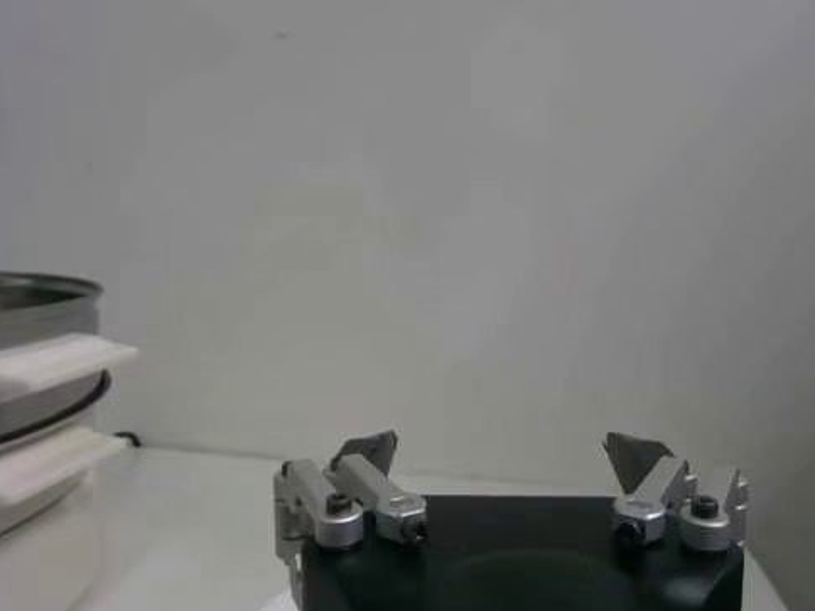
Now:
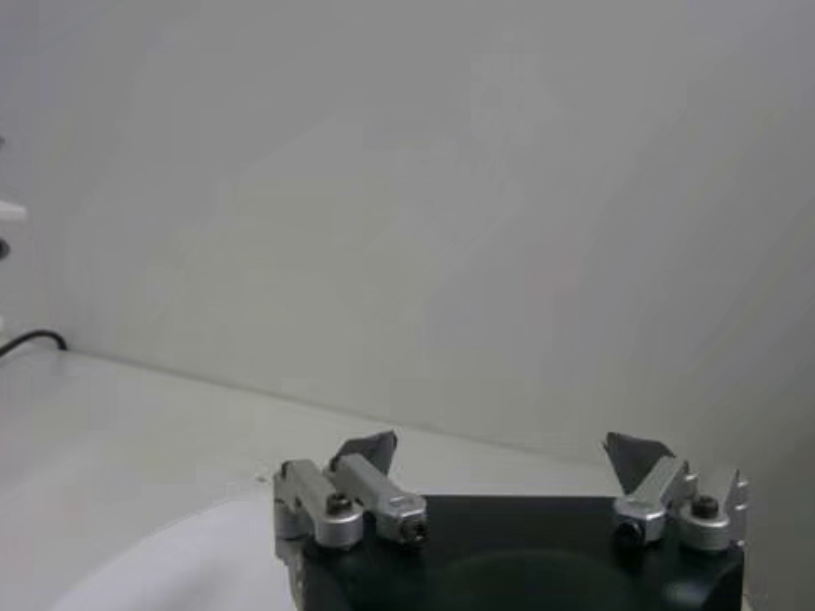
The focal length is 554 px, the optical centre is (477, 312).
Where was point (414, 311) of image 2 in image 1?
[447, 375]
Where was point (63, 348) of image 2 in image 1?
[137, 445]
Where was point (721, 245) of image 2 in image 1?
[715, 284]
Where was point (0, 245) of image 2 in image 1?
[103, 376]
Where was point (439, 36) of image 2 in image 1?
[441, 134]
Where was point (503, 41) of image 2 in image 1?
[498, 132]
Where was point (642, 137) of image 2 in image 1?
[630, 199]
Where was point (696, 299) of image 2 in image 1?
[699, 334]
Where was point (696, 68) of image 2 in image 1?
[669, 135]
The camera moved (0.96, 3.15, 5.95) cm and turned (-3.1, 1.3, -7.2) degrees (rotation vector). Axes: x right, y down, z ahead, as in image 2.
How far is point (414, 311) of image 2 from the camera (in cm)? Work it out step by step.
Same point in image 1: (447, 375)
Lens distortion: small
Corrected for the turn = (447, 375) rotated by (3.1, -1.3, 7.2) degrees = (429, 340)
Disparity in y = 340 - 311 = 29 px
Pixels from centre = 340 - 312 = 28 px
Depth = (focal length × move down - pixels from centre × move ahead) / disparity = (554 × 3.15 - 28 × 5.95) / 29 = (1745.1 - 166.6) / 29 = 1578.5 / 29 = 54.4 cm
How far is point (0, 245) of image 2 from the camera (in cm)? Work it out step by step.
Same point in image 1: (103, 376)
Lens distortion: small
Corrected for the turn = (103, 376) rotated by (3.1, -1.3, 7.2) degrees = (82, 298)
Disparity in x = 82 - 0 = 82 px
Pixels from centre = 82 - 477 = -395 px
Depth = (focal length × move right - pixels from centre × move ahead) / disparity = (554 × 0.96 - (-395) × 5.95) / 82 = (531.84 - (-2350.25)) / 82 = 2882.09 / 82 = 35.1 cm
